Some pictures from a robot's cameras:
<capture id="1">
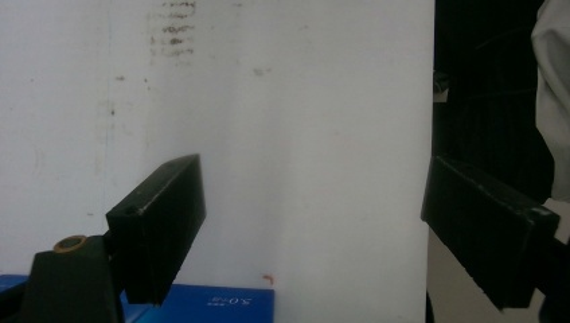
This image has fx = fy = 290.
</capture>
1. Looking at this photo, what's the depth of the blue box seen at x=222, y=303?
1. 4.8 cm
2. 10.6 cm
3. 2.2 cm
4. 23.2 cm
4. 23.2 cm
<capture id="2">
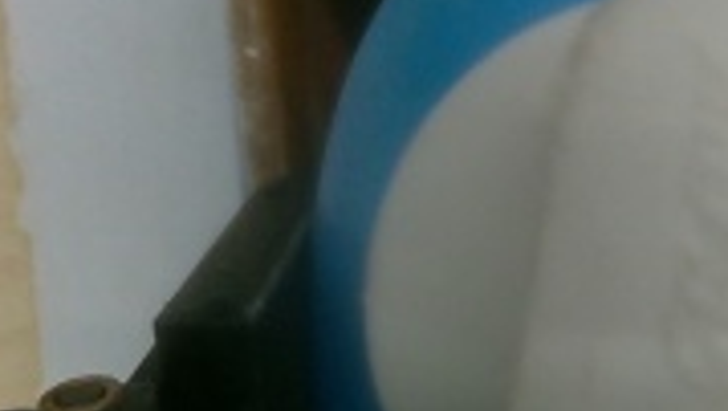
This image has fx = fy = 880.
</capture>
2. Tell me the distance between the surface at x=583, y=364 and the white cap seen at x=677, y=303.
0.8 cm.
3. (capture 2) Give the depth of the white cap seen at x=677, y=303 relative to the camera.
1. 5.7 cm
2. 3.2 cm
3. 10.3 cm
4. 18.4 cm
1. 5.7 cm
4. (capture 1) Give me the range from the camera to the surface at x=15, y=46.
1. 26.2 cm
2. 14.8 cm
1. 26.2 cm
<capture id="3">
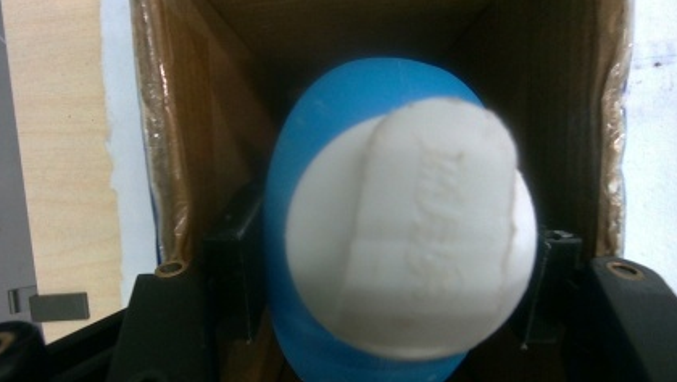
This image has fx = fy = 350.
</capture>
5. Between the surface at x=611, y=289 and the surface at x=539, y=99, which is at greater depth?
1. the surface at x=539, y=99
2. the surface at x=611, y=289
1. the surface at x=539, y=99
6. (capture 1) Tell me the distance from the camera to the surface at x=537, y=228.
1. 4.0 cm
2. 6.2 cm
2. 6.2 cm
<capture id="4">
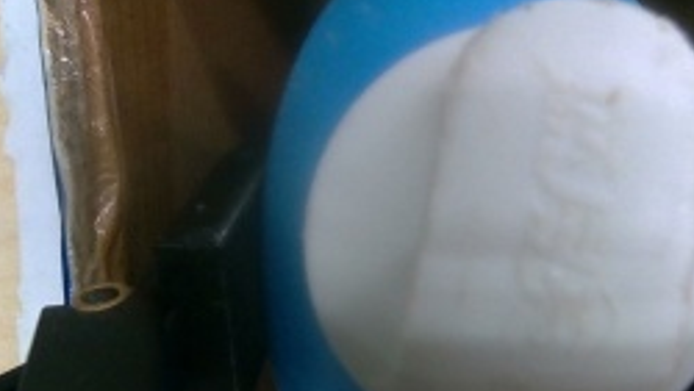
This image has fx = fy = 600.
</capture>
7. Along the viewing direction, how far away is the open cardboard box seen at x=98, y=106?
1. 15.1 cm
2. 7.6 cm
2. 7.6 cm
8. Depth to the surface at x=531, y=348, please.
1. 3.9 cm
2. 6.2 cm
2. 6.2 cm
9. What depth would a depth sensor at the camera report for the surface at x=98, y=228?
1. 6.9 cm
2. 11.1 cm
1. 6.9 cm
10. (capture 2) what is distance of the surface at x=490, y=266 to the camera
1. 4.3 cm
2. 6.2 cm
2. 6.2 cm
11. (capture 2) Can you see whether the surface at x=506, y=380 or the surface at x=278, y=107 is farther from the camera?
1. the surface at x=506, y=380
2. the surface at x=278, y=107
2. the surface at x=278, y=107
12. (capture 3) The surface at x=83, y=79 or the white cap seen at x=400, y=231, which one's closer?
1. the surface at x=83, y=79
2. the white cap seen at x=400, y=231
2. the white cap seen at x=400, y=231
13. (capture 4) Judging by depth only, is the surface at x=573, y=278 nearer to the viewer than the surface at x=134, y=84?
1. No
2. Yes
2. Yes
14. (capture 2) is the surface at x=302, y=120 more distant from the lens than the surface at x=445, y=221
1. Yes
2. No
1. Yes
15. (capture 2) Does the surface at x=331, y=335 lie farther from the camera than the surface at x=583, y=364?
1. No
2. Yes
2. Yes
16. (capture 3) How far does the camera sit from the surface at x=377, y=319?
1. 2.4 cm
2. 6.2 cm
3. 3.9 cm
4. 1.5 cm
2. 6.2 cm
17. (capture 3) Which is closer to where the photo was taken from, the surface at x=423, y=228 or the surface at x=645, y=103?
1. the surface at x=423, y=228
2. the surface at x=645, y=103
1. the surface at x=423, y=228
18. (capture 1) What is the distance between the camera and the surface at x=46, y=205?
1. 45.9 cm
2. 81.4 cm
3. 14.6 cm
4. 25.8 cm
4. 25.8 cm
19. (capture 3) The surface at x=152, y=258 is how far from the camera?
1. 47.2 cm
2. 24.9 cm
2. 24.9 cm
